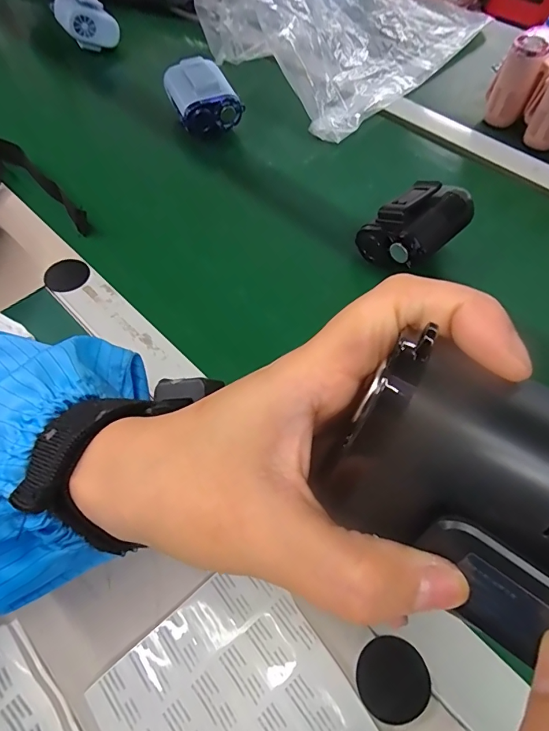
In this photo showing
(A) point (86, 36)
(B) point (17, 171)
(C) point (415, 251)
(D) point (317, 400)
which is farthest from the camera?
(A) point (86, 36)

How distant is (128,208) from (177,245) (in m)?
0.11

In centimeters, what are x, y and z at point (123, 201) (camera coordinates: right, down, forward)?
(-25.3, -27.7, 71.6)

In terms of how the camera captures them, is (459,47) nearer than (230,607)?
No

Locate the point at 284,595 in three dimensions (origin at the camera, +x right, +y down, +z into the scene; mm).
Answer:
(5, 129, 239)

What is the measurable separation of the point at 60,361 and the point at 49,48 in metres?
1.02

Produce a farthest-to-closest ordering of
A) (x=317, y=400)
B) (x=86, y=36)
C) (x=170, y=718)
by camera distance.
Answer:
(x=86, y=36)
(x=170, y=718)
(x=317, y=400)

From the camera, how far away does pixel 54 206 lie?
0.55m

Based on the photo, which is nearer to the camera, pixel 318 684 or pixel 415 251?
pixel 318 684

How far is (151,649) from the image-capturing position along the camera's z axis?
0.753 feet

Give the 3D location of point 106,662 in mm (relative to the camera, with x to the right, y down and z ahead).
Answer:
(-91, 160, 229)

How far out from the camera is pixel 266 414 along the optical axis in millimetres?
112

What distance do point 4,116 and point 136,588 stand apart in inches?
43.78

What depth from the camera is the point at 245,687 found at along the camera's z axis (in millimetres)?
218

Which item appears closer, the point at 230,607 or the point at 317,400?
the point at 317,400

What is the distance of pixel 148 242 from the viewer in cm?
77.3

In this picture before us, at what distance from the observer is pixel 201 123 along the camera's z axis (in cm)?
48.9

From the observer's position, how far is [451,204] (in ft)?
1.18

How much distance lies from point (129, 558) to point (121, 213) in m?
0.63

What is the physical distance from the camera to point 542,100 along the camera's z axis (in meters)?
0.47

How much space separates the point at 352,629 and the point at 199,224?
0.70 metres

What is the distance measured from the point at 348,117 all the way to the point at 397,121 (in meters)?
0.08

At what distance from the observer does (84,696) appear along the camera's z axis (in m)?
0.22
